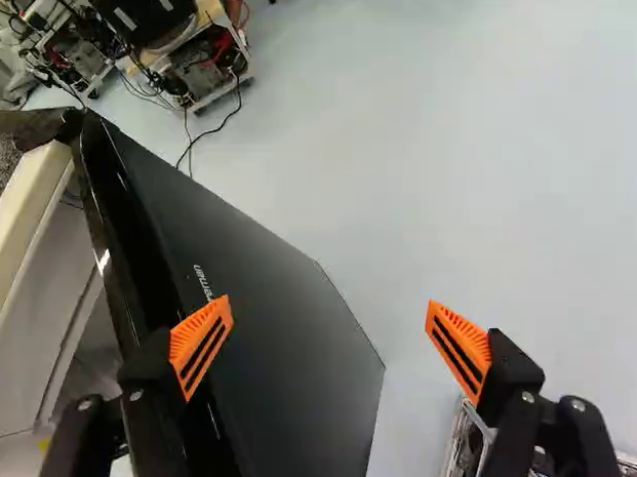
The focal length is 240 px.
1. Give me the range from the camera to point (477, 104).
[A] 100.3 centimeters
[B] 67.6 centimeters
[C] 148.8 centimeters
A
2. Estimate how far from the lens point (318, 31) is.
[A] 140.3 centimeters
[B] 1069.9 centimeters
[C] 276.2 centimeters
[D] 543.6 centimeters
A
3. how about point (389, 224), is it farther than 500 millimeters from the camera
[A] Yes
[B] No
A
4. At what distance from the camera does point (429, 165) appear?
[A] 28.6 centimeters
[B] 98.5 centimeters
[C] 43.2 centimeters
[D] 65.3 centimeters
B
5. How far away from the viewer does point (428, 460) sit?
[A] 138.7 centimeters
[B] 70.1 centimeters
B
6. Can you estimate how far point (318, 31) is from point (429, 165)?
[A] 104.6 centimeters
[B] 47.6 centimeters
A
